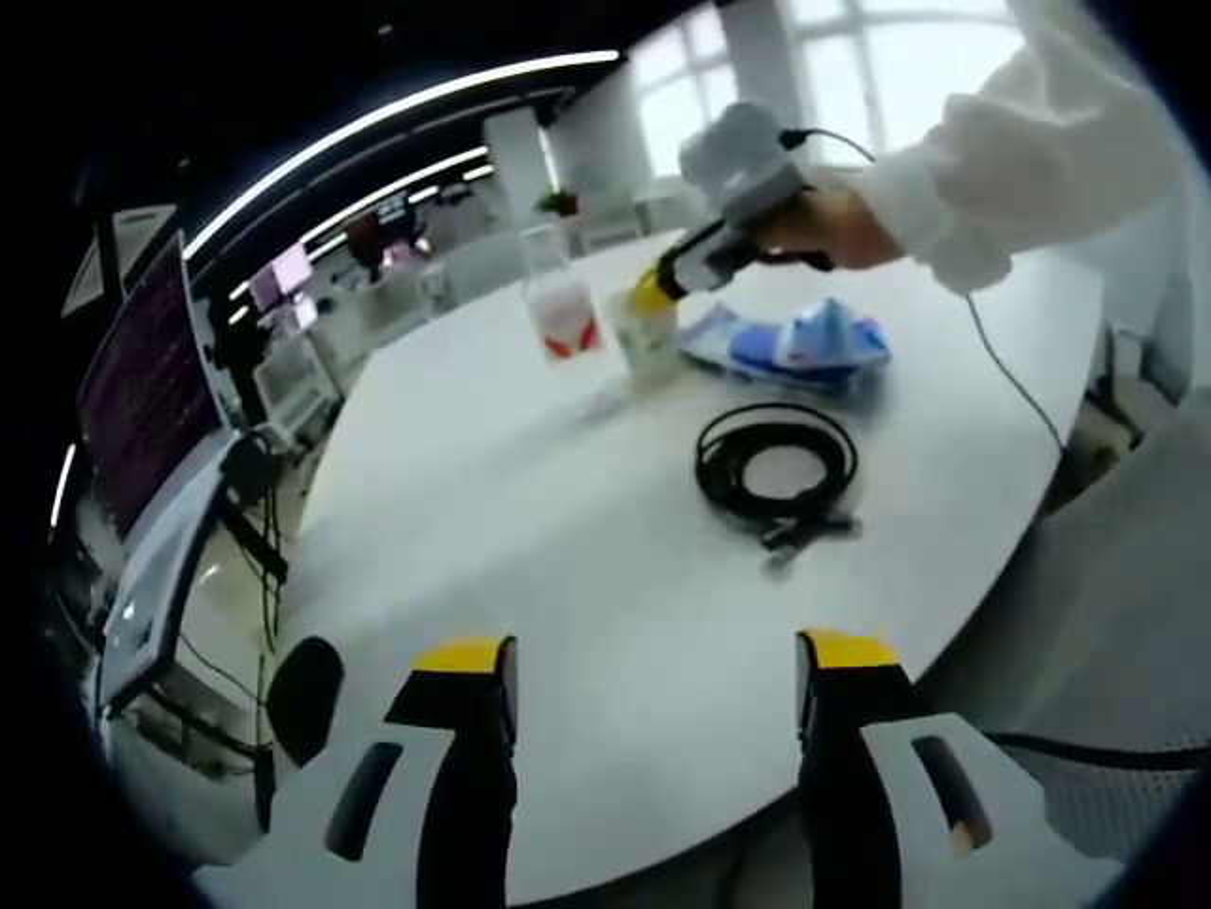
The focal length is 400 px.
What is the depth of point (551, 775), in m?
0.147
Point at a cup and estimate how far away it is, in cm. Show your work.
Location: (646, 336)
Opposite edges: (619, 344), (676, 322)
Span in the image = √((676 − 619)² + (344 − 322)²) = 61 px
Real span ≈ 5.7 cm
Distance = focal length × real span ÷ span in the image = 400 × 5.7 ÷ 61 = 37.4 cm
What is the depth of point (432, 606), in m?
0.239
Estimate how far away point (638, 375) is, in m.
0.381
